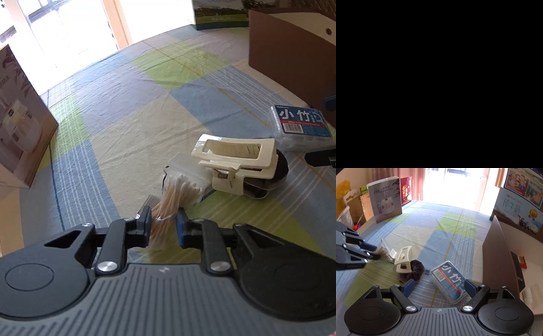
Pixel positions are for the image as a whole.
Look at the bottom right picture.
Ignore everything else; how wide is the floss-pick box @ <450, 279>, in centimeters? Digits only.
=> 5.6
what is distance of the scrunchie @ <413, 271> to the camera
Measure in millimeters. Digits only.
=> 192
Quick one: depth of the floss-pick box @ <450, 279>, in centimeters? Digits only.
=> 18.8
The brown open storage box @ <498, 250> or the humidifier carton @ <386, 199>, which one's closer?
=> brown open storage box
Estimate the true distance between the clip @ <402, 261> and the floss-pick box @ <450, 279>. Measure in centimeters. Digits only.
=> 10.0
